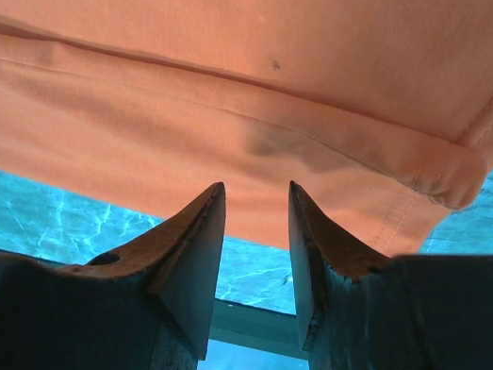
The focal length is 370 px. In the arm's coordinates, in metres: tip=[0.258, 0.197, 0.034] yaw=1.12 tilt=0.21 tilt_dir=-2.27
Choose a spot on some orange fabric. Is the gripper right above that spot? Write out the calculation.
Orange fabric: pixel (370, 62)
Where the gripper would land: (266, 154)
Offset right in the image: about 0.036 m
Offset up in the image: about 0.052 m
Image right, in the arm's axes = (cos(yaw), sin(yaw)) = (cos(1.12), sin(1.12)) = (0.436, 0.900)
Image up, in the arm's axes = (-sin(yaw), cos(yaw)) = (-0.900, 0.436)
Move = offset right * image right + offset up * image up = 0.036 * (0.436, 0.900) + 0.052 * (-0.900, 0.436) = (-0.031, 0.055) m
New position = tip + move = (0.258, 0.197) + (-0.031, 0.055) = (0.227, 0.252) m
Distance to move = sqrt((-0.031)^2 + 0.055^2) = 0.063 m
Lined up (within 0.02 m)? 0.063 >= 0.02, so no
